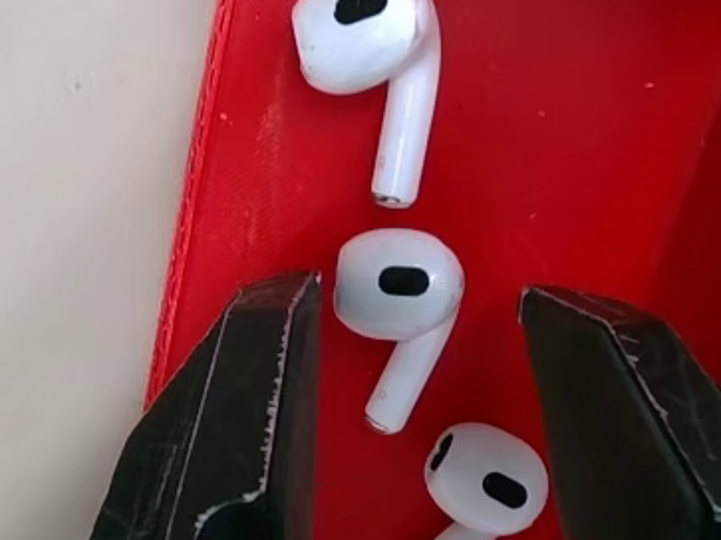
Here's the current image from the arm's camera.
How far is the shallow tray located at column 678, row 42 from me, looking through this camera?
about 10.3 centimetres
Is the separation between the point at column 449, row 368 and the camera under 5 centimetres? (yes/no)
no
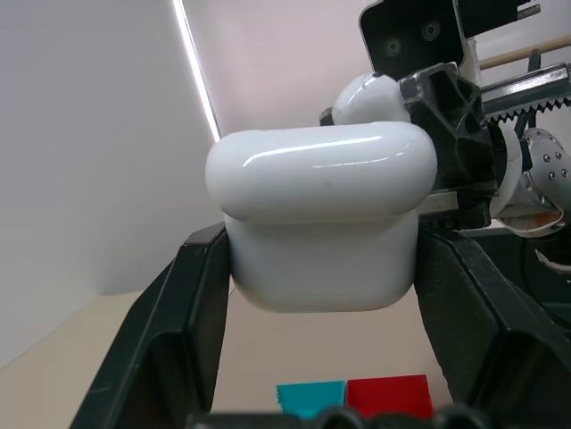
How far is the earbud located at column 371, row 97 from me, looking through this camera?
about 10.5 centimetres
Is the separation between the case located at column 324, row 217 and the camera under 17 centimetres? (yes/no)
yes
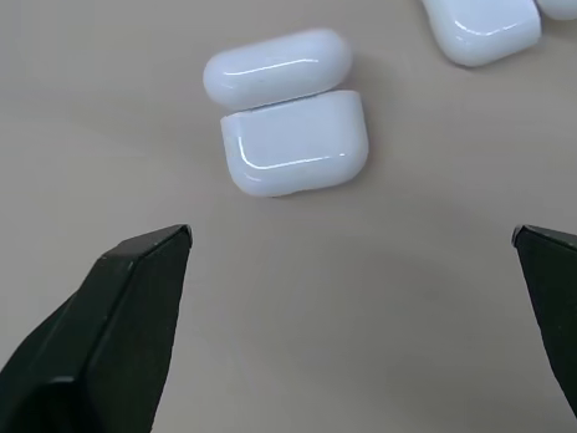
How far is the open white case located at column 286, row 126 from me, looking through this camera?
about 15.9 centimetres
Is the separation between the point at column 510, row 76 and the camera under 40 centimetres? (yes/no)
yes
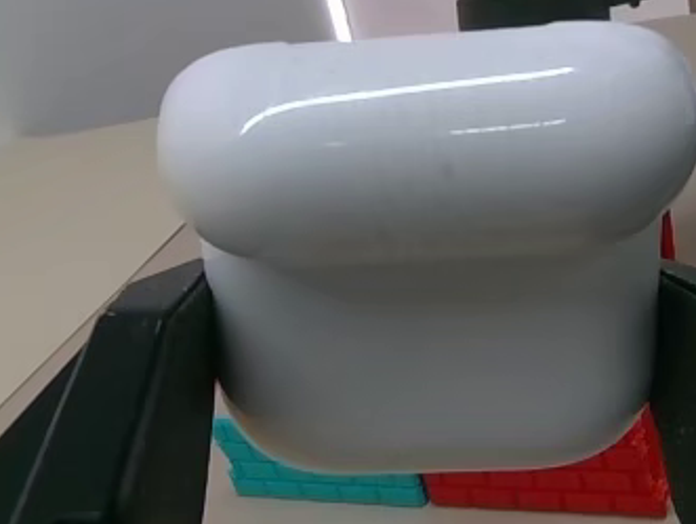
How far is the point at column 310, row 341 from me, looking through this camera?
about 8.9 centimetres
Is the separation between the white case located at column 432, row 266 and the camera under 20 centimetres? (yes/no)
yes
